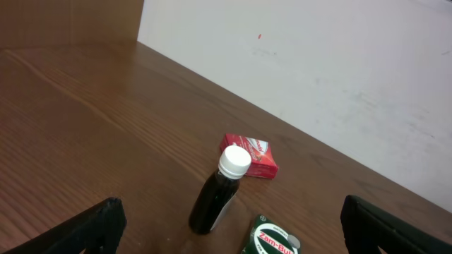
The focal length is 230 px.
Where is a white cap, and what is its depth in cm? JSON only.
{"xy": [234, 162], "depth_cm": 21.9}
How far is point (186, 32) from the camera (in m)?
0.651
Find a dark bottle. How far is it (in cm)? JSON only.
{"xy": [220, 188], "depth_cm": 22.9}
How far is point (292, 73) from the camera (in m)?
0.580
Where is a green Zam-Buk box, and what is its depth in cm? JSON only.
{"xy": [270, 240], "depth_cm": 26.4}
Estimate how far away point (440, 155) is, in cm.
51.9
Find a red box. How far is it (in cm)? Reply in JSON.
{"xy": [264, 168], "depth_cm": 37.6}
